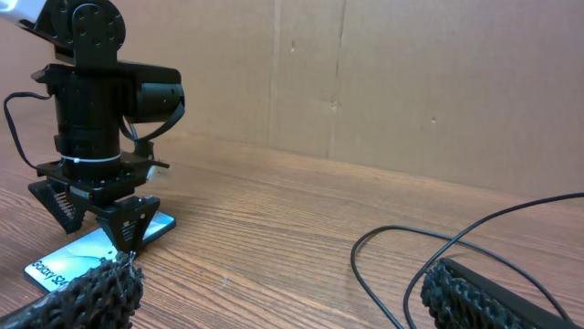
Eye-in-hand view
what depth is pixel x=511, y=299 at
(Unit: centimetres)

Somewhere near 6.6 centimetres.

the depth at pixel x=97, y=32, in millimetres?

268 millimetres, roughly.

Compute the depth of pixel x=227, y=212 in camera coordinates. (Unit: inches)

That's 17.9 inches.

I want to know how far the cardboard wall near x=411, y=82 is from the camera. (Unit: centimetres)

The depth is 54.8 centimetres.

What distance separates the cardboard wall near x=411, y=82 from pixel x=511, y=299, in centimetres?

Roughly 54.4 centimetres.

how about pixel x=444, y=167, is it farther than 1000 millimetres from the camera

No

